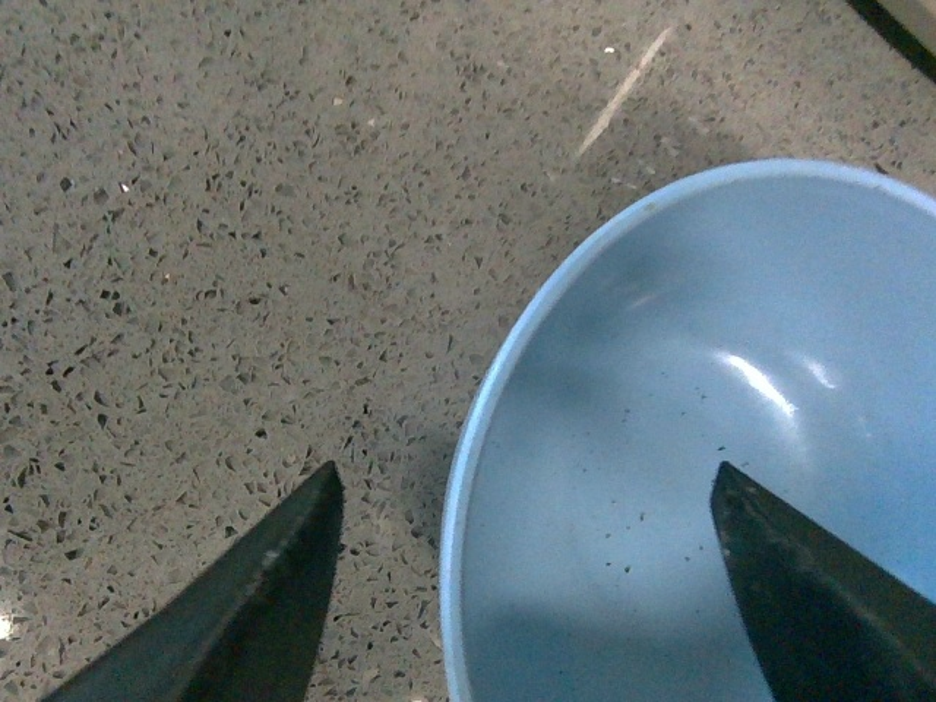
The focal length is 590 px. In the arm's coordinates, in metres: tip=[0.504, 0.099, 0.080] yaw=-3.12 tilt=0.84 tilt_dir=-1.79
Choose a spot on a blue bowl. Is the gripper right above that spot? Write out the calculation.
Blue bowl: pixel (746, 321)
Going straight down, the gripper lands at: (463, 492)
Error right in the image ≈ 0.063 m
Error up in the image ≈ 0.042 m
Image right, in the arm's axes = (cos(yaw), sin(yaw)) = (cos(-3.12), sin(-3.12)) = (-1.000, -0.022)
Image up, in the arm's axes = (-sin(yaw), cos(yaw)) = (0.022, -1.000)
Move = error right * image right + error up * image up = 0.063 * (-1.000, -0.022) + 0.042 * (0.022, -1.000) = (-0.062, -0.043) m
Goal = tip + move = (0.504, 0.099) + (-0.062, -0.043) = (0.442, 0.056) m
Distance to move = sqrt((-0.062)^2 + (-0.043)^2) = 0.075 m
Lined up (within 0.02 m)? 0.075 >= 0.02, so no
